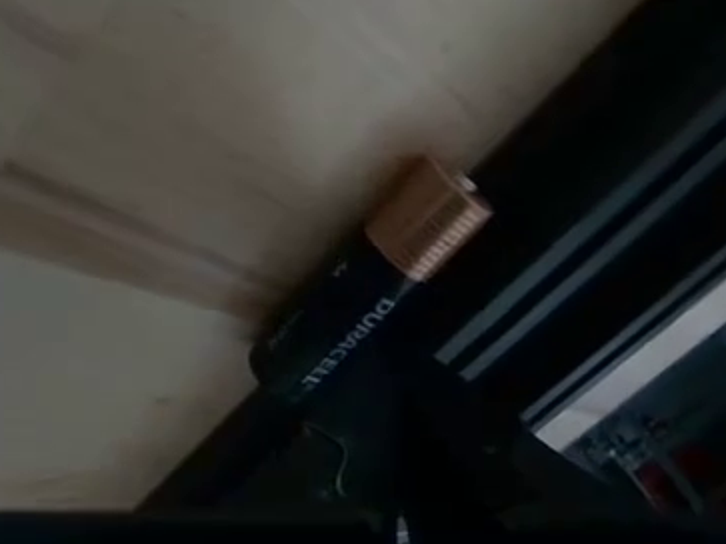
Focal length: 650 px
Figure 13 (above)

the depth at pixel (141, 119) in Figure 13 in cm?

7.7 cm

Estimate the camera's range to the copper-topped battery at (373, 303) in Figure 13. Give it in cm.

10.9 cm

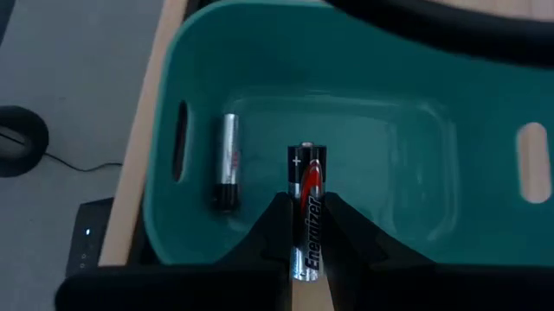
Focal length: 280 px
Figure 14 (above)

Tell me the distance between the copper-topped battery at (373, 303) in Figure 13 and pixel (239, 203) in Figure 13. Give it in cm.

2.9 cm

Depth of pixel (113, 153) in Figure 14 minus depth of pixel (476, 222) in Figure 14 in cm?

75.7 cm

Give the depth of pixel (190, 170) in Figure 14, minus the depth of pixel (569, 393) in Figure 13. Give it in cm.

-4.2 cm

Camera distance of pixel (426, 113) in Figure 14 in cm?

14.7 cm

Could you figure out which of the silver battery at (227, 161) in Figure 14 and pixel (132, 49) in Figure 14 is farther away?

Pixel (132, 49) in Figure 14

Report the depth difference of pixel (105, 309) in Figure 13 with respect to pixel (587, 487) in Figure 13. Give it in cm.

3.3 cm

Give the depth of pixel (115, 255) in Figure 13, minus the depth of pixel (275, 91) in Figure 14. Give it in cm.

-5.2 cm

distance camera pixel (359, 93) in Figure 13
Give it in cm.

9.0 cm

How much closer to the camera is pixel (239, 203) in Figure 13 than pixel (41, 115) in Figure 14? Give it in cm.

81.1 cm

